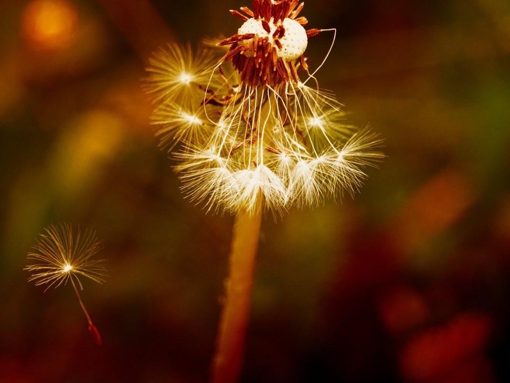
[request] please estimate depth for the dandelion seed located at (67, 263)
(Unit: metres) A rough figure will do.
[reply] About 0.08 metres from the camera.
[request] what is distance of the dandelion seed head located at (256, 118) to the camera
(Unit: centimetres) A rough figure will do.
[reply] That's 8 centimetres.
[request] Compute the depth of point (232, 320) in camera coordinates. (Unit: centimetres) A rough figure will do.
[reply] I'd say 8 centimetres.
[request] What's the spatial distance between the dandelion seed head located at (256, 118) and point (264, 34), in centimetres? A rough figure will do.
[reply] Somewhere around 1 centimetre.
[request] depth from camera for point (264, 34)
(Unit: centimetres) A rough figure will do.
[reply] Its depth is about 7 centimetres.
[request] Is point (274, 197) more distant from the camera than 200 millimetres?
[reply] nope
